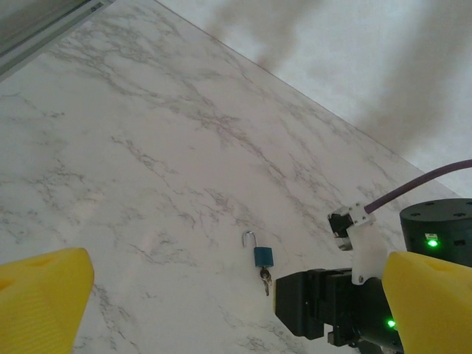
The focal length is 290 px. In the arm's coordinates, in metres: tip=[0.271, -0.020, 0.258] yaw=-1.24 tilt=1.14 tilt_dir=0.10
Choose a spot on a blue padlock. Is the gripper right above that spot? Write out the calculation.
Blue padlock: at (262, 254)
Where the gripper would land: (125, 326)
Error right in the image ≈ 0.153 m
Error up in the image ≈ 0.093 m
Image right, in the arm's axes = (cos(yaw), sin(yaw)) = (cos(-1.24), sin(-1.24)) = (0.325, -0.946)
Image up, in the arm's axes = (-sin(yaw), cos(yaw)) = (0.946, 0.325)
Move = error right × image right + error up × image up = 0.153 × (0.325, -0.946) + 0.093 × (0.946, 0.325) = (0.138, -0.115) m
New position = tip + move = (0.271, -0.020) + (0.138, -0.115) = (0.409, -0.135) m
Length of the move = √(0.138² + (-0.115)²) = 0.180 m
Lined up (within 0.02 m)? 0.180 ≥ 0.02, so no
